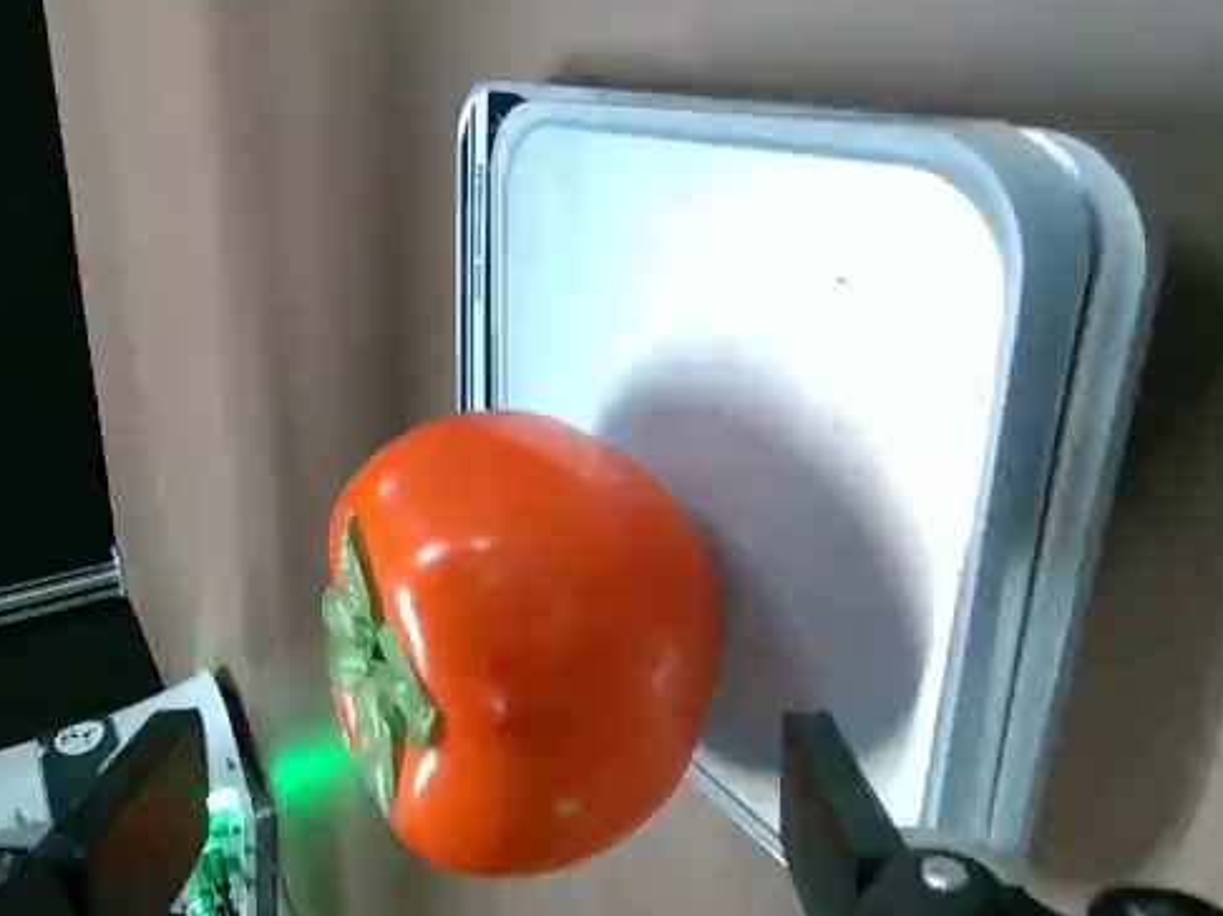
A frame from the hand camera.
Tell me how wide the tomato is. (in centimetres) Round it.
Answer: Just about 8 cm.
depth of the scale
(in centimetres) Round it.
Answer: About 17 cm.
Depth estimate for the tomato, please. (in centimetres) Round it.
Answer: It's about 16 cm away.
